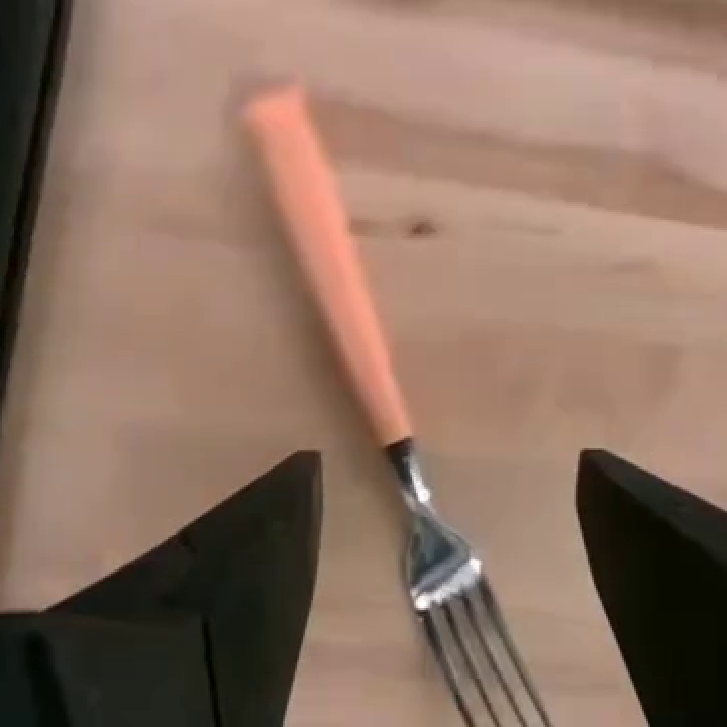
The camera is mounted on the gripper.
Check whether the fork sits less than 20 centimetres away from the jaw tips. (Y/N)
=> Y
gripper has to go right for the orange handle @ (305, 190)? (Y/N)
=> N
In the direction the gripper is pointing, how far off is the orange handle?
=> 11.5 centimetres
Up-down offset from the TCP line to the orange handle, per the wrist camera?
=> Up 3.8 centimetres
